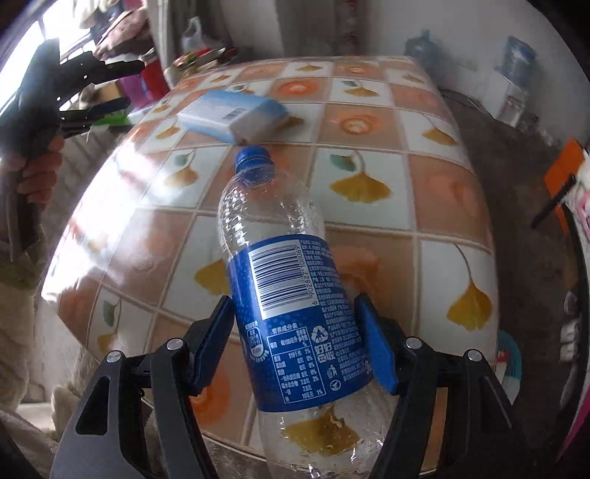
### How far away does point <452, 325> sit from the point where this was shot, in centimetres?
12.9 cm

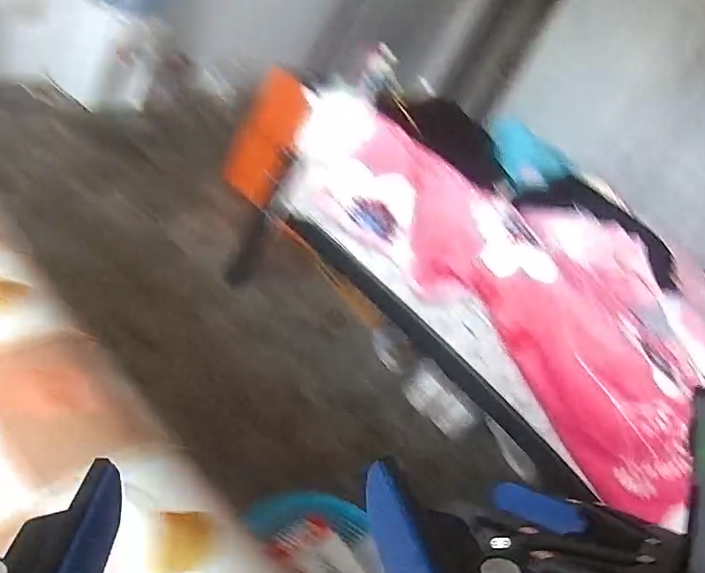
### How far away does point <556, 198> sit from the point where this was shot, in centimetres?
125.6 cm

